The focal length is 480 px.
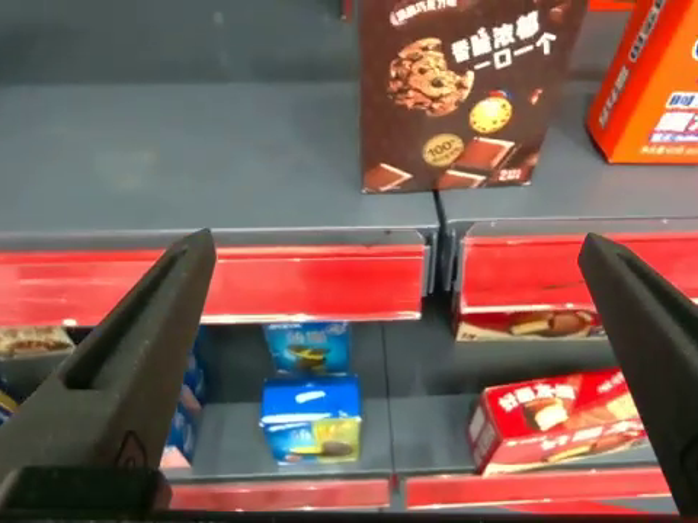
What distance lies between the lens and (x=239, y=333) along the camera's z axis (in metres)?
0.629

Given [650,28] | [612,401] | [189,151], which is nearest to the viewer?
[650,28]

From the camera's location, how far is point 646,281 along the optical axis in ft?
0.328

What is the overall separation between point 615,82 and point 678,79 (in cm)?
3.2

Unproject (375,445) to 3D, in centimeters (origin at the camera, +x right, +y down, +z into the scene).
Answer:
(3.2, 21.3, 55.1)

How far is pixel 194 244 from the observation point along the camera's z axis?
11.4cm

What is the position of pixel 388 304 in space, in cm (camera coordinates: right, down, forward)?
(2.1, 2.2, 24.4)

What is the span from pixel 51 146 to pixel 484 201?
245mm

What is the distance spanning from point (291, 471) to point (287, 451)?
0.039 m

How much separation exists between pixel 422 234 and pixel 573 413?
0.340 m

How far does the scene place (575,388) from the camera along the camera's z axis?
477 millimetres

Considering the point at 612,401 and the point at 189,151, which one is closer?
the point at 189,151

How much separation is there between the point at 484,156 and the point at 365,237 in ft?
0.233

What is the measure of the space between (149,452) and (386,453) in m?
0.501

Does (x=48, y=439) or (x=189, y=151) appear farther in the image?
(x=189, y=151)

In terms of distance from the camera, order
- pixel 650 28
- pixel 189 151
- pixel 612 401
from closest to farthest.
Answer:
pixel 650 28 → pixel 189 151 → pixel 612 401

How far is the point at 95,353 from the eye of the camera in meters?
0.084

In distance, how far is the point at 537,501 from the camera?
54.4cm

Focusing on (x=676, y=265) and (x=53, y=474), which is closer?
(x=53, y=474)

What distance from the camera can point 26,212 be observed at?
9.55 inches

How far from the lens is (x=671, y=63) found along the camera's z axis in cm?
21.2

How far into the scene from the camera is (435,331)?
63.4 cm

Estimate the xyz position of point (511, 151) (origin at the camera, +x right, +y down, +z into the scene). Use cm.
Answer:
(7.9, -5.4, 23.0)
